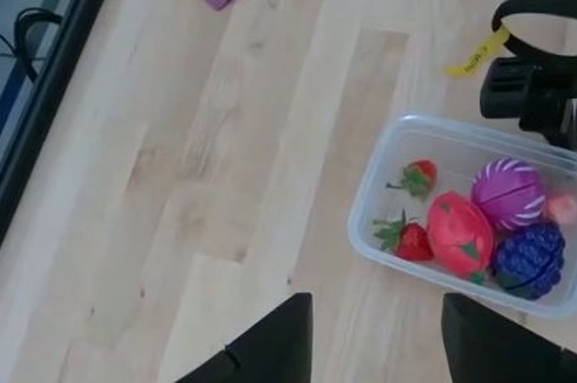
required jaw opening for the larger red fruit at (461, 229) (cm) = 5
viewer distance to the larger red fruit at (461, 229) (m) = 0.32
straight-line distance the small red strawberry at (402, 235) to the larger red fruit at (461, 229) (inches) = 2
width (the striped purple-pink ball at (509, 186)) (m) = 0.05
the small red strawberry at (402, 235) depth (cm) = 35
